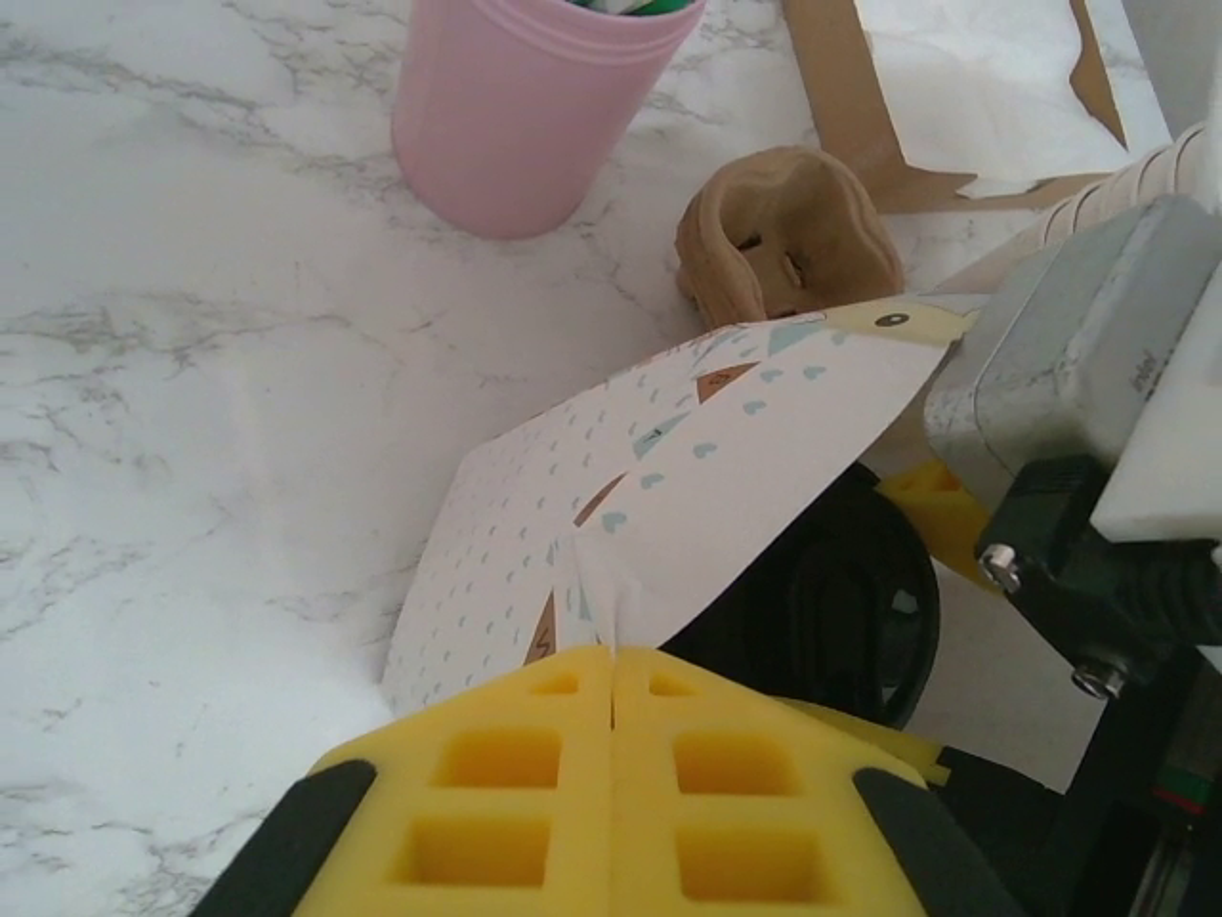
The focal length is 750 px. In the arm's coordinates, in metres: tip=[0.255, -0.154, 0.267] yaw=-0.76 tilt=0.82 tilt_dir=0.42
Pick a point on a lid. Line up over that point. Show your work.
Lid: pixel (841, 612)
Where the gripper would land: (402, 647)
Error right in the image ≈ 0.092 m
Error up in the image ≈ 0.013 m
Image right, in the arm's axes = (cos(yaw), sin(yaw)) = (cos(-0.76), sin(-0.76)) = (0.725, -0.689)
Image up, in the arm's axes = (-sin(yaw), cos(yaw)) = (0.689, 0.725)
Move = error right · image right + error up · image up = 0.092 · (0.725, -0.689) + 0.013 · (0.689, 0.725) = (0.076, -0.054) m
Goal = tip + move = (0.255, -0.154) + (0.076, -0.054) = (0.331, -0.208) m
Length of the move = √(0.076² + (-0.054)²) = 0.093 m
Lined up before the move (within 0.02 m)? 0.093 ≥ 0.02, so no
